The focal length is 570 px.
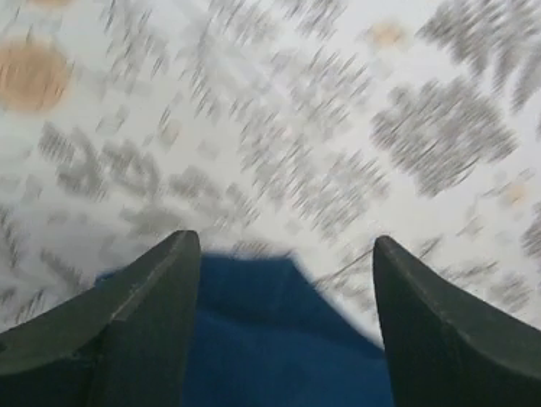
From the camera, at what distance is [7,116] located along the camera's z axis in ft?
0.692

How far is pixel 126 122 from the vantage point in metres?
0.223

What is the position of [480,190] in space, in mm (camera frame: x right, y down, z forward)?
(100, -6, 266)

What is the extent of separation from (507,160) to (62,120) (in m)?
0.202

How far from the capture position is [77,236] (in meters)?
0.215

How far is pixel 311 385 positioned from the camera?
229 mm

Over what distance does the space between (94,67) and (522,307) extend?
0.220 m

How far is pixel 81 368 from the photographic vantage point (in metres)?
0.071

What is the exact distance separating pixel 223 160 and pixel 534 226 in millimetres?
157

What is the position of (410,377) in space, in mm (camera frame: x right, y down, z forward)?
(25, 31, 103)

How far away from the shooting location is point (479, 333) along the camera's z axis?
0.082 m

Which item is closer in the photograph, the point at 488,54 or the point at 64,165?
the point at 64,165

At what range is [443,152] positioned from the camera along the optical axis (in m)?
0.262

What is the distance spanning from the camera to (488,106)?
0.271 m

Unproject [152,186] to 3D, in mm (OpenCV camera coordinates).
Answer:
(-46, -7, 224)

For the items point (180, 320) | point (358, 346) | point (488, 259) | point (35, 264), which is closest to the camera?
point (180, 320)

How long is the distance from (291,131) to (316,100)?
0.060 ft

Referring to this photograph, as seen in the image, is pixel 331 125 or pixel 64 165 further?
pixel 331 125

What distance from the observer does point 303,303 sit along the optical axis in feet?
0.765

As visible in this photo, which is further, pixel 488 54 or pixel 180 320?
pixel 488 54

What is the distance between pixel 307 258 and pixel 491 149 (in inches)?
4.23

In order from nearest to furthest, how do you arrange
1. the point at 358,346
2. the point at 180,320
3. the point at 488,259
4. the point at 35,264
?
the point at 180,320 → the point at 35,264 → the point at 358,346 → the point at 488,259

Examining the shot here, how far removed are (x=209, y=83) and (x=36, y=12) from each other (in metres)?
0.071
